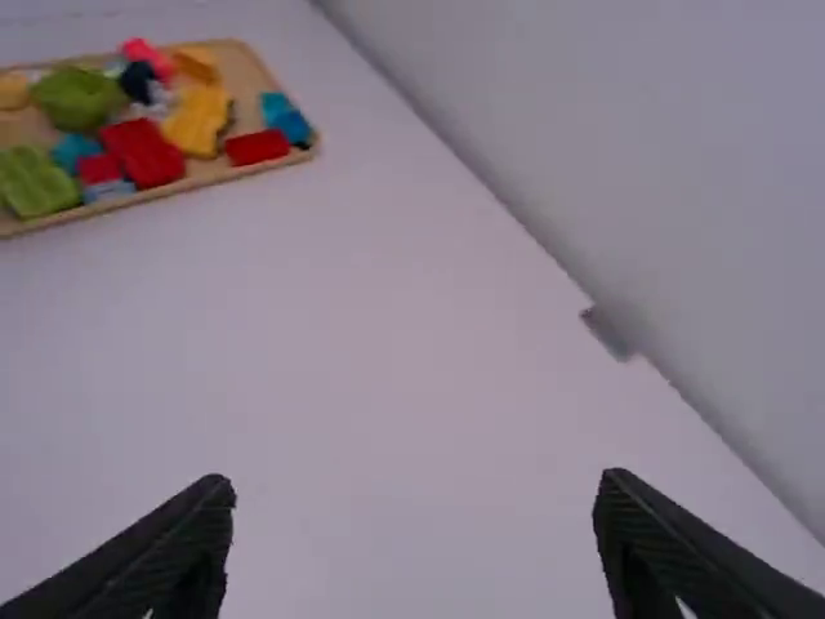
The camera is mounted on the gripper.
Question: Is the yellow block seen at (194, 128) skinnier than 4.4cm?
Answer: no

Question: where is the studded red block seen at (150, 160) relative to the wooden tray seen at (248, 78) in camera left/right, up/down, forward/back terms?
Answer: left by 5.1cm, then down by 15.5cm, then back by 15.0cm

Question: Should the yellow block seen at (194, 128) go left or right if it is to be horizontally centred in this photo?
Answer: right

